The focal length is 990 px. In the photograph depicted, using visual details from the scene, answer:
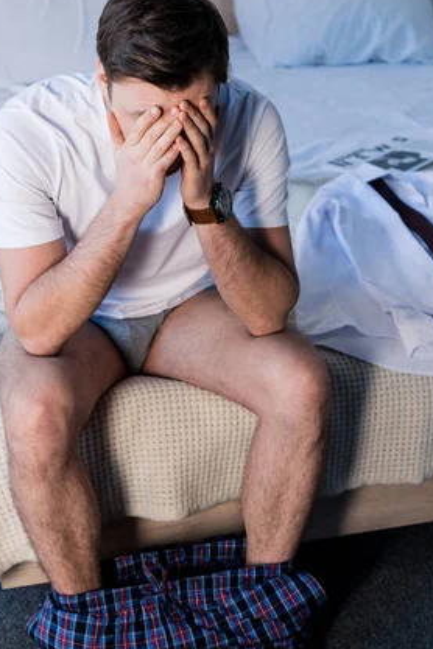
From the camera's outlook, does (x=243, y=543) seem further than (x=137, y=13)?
Yes

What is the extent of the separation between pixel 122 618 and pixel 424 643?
1.71 feet

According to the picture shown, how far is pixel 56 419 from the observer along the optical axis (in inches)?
51.8

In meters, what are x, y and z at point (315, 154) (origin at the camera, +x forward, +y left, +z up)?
(2.35, -0.23, 0.40)

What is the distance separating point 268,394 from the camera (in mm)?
1423

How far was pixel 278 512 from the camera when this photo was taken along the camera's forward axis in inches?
57.2

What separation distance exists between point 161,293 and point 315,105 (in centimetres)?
128

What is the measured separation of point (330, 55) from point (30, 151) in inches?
72.3

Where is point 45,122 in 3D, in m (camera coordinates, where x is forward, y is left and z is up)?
(1.38, 0.24, 0.28)

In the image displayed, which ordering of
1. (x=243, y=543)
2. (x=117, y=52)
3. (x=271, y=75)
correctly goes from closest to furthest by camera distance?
(x=117, y=52)
(x=243, y=543)
(x=271, y=75)

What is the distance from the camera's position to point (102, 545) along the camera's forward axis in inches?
60.2

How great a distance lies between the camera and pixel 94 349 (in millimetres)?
1465

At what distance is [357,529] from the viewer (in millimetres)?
1670

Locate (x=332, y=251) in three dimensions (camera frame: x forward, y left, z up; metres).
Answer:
(1.81, -0.21, 0.13)

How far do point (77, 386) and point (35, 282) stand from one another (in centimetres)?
15

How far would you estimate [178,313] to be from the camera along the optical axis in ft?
5.22

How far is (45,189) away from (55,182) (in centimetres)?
2

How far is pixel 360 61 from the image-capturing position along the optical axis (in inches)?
120

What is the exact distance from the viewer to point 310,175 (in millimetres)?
2186

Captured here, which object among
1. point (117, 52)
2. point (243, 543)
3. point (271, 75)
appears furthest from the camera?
point (271, 75)

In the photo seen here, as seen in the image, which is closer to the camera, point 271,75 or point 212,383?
point 212,383

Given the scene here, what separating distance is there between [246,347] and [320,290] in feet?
0.97
